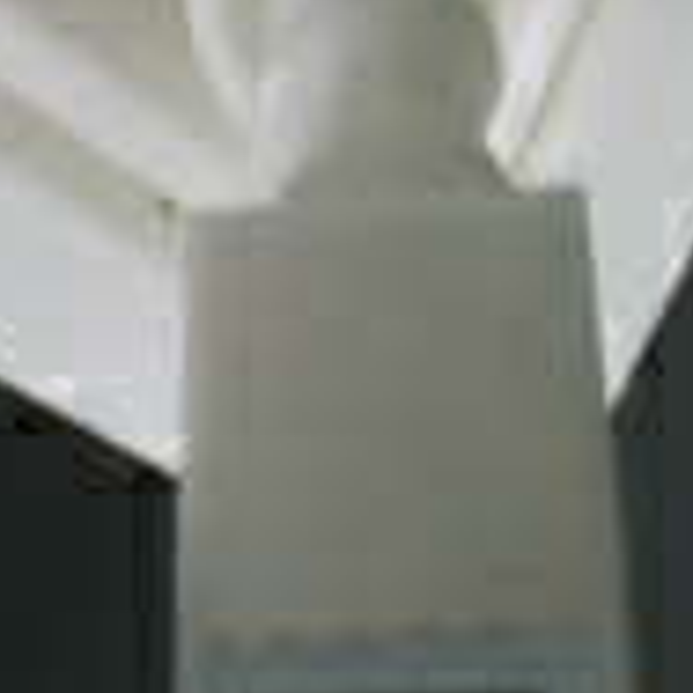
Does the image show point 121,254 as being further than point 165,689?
No

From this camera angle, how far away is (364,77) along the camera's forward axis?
88 mm

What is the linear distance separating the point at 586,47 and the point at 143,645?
4.71 inches

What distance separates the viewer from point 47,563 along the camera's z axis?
0.690 ft

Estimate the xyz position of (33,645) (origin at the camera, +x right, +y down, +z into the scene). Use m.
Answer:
(-0.059, 0.031, 0.219)

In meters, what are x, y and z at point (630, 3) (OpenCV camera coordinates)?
(0.031, -0.021, 0.127)

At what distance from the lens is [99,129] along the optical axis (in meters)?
0.139

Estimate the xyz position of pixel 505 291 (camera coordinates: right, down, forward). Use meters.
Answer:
(0.011, -0.002, 0.079)

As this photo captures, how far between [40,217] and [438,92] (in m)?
0.068

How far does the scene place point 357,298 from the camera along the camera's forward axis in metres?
0.080

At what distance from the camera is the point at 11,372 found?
0.150 meters

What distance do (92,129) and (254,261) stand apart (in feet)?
0.210

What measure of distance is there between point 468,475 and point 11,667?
0.164 meters

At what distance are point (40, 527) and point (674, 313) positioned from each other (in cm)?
11.0

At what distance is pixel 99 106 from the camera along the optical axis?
0.450ft

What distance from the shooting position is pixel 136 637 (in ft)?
0.714

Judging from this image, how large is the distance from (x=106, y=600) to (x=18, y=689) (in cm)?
2.4

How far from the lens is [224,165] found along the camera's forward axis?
14.1 cm

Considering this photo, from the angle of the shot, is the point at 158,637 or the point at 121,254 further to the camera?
the point at 158,637

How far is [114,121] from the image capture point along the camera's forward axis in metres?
0.138
